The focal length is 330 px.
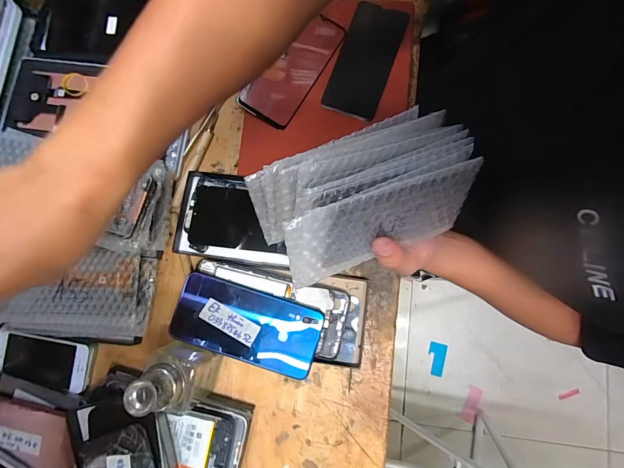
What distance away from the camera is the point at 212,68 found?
0.234 meters

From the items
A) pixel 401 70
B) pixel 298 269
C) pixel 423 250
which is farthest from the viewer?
pixel 401 70

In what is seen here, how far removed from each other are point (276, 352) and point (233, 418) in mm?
87

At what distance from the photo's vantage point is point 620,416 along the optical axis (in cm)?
91.4

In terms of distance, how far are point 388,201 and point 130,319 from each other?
0.314 metres

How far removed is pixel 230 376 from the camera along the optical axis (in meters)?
0.386

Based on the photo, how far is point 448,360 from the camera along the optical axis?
3.318ft

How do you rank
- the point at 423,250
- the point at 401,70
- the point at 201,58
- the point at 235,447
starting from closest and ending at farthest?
the point at 201,58
the point at 423,250
the point at 235,447
the point at 401,70

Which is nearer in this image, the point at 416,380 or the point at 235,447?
the point at 235,447

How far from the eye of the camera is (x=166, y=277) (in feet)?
1.343

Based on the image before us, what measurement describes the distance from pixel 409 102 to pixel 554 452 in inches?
42.69

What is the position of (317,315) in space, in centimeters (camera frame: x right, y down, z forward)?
(0.6, 8.9, 36.4)

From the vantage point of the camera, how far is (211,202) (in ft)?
1.300

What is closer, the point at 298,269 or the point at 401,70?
the point at 298,269

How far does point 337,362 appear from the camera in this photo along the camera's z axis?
14.62 inches

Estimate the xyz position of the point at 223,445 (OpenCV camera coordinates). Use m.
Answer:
(-0.094, 0.224, 0.352)

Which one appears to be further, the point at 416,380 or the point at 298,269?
the point at 416,380

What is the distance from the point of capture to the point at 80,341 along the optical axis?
38.5cm

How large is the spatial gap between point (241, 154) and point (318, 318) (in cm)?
22.3

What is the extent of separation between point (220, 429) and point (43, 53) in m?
0.468

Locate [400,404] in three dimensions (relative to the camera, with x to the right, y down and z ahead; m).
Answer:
(0.268, 0.513, 1.003)

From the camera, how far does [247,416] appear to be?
36.3 cm

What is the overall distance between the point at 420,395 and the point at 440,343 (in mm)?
168
